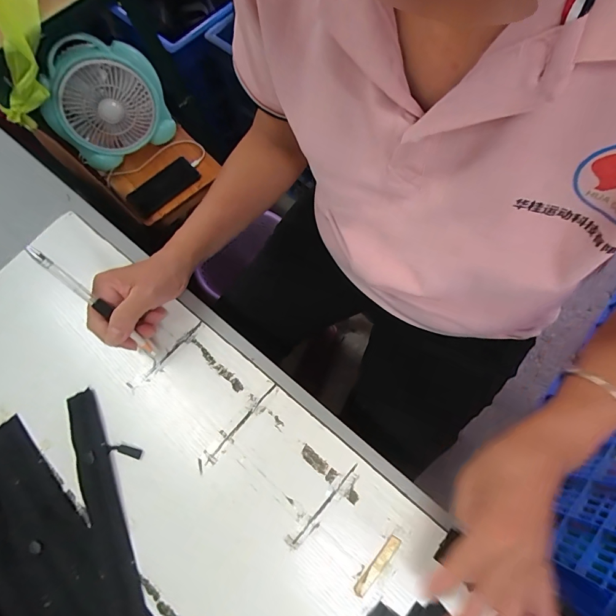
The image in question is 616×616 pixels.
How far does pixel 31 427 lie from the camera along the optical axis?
39.6 cm

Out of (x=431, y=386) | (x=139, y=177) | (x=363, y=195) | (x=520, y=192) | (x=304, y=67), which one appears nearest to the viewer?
(x=520, y=192)

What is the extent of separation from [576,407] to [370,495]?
19.8 cm

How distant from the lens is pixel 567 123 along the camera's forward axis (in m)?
0.183

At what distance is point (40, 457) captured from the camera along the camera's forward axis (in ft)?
1.262

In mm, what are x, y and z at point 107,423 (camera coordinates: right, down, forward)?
(-212, 121, 390)

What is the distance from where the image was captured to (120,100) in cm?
78.5

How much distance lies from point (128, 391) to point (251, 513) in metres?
0.182

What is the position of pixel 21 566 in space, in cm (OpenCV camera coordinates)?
(-26.4, 23.8, 34.1)

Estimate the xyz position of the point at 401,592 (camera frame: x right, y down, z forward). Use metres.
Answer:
(0.084, 0.255, 0.331)

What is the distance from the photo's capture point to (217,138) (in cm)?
101.6

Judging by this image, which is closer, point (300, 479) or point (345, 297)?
point (300, 479)

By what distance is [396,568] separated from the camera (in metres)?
0.337

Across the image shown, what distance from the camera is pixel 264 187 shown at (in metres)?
0.458

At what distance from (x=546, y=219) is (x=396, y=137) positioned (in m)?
0.109

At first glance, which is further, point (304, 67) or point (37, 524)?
point (37, 524)

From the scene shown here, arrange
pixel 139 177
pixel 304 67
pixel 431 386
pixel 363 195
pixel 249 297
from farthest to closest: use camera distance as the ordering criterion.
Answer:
pixel 139 177 → pixel 249 297 → pixel 431 386 → pixel 363 195 → pixel 304 67

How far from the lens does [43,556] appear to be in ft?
1.137

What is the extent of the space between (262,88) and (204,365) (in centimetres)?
29.3

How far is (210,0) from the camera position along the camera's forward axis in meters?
1.081

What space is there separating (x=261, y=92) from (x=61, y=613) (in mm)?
521

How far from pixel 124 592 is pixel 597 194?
0.482 metres

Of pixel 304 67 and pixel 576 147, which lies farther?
pixel 304 67
